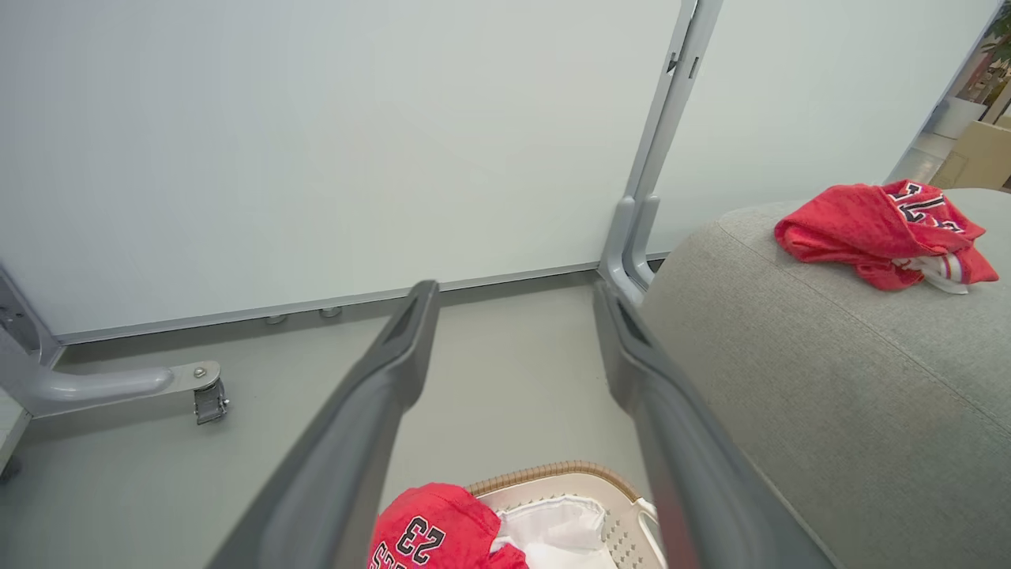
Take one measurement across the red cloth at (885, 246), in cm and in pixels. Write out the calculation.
True size ≈ 10.7 cm
Opposite edges: (881, 186), (889, 289)
Size in the image = sqrt((889 - 881)^2 + (289 - 186)^2) = 103 px
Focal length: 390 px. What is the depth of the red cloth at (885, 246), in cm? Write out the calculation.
Distance = focal length * true size / size in the image = 390 * 10.7 / 103 = 40.5 cm
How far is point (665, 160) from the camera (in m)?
0.763
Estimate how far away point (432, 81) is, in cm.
51.7
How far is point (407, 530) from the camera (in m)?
0.332
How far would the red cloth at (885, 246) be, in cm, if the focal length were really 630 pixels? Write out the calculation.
Distance = focal length * true size / size in the image = 630 * 10.7 / 103 = 65.4 cm
